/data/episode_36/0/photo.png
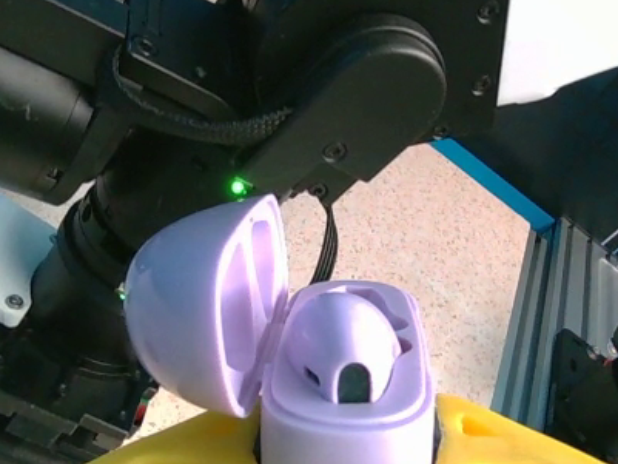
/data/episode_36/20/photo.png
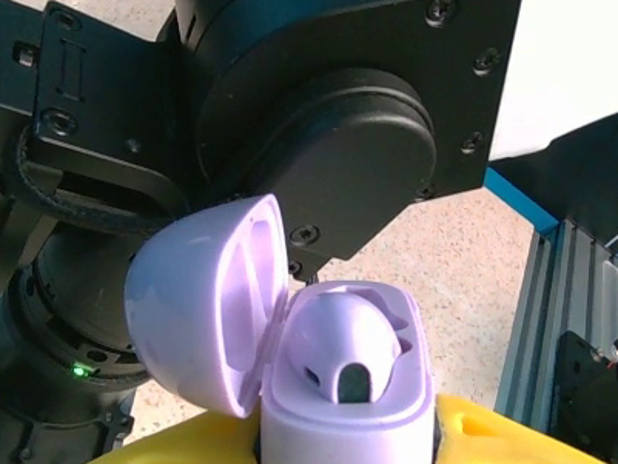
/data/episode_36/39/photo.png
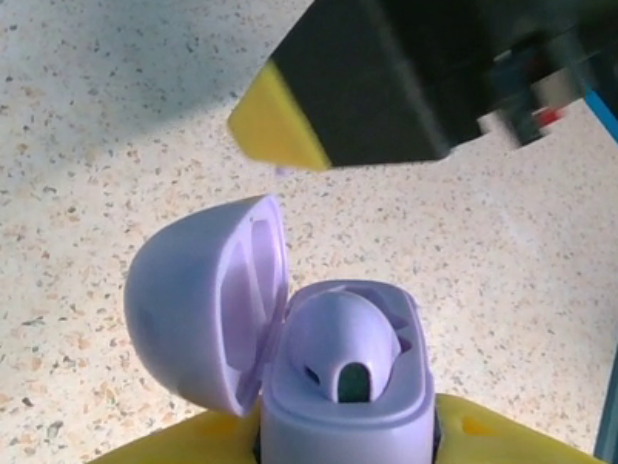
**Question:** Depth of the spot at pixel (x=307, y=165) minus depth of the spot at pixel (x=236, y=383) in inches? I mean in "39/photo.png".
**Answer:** 4.3 inches

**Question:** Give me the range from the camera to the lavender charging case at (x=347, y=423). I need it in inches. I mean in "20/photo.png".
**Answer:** 2.4 inches

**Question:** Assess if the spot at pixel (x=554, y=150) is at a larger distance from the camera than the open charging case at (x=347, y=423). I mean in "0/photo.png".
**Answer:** yes

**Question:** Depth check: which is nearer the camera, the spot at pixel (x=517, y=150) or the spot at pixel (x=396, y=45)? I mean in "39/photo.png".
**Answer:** the spot at pixel (x=396, y=45)

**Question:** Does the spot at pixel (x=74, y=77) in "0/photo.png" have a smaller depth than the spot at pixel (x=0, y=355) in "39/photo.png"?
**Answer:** yes

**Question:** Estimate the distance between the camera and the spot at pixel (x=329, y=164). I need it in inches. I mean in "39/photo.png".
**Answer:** 6.8 inches

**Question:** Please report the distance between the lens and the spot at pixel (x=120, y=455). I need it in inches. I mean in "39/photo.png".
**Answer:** 2.8 inches

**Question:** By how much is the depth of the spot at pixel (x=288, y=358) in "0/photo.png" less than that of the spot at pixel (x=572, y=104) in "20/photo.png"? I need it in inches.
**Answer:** 2.6 inches

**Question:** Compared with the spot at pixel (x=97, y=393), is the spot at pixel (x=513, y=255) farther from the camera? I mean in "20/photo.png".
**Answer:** yes

